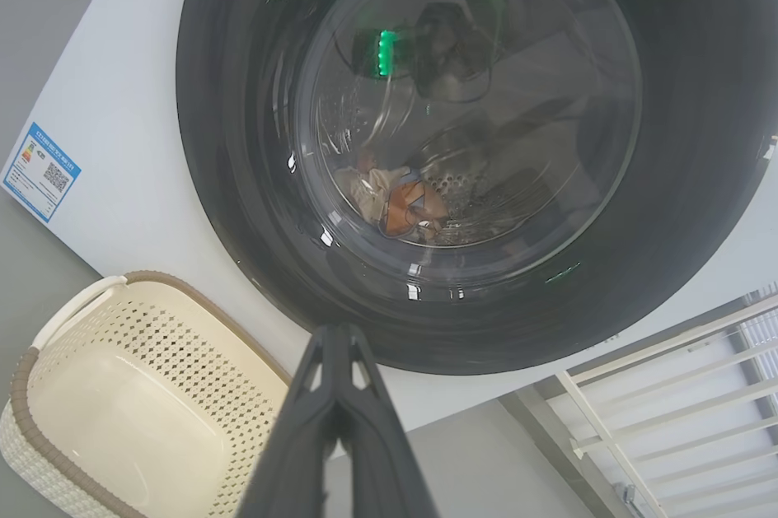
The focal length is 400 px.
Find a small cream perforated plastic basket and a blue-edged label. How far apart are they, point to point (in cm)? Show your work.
Small cream perforated plastic basket: pixel (148, 386), depth ≈ 51.3 cm
Blue-edged label: pixel (42, 172), depth ≈ 43.9 cm
Offset across the image ≈ 27.2 cm
Depth offset = 51.3 - 43.9 = 7.4 cm
Total distance = sqrt(offset across the image^2 + depth offset^2) = sqrt(27.2^2 + 7.4^2) = 28.2 cm
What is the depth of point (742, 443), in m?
1.419
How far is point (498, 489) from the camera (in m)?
1.139
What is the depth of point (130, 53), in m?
0.355
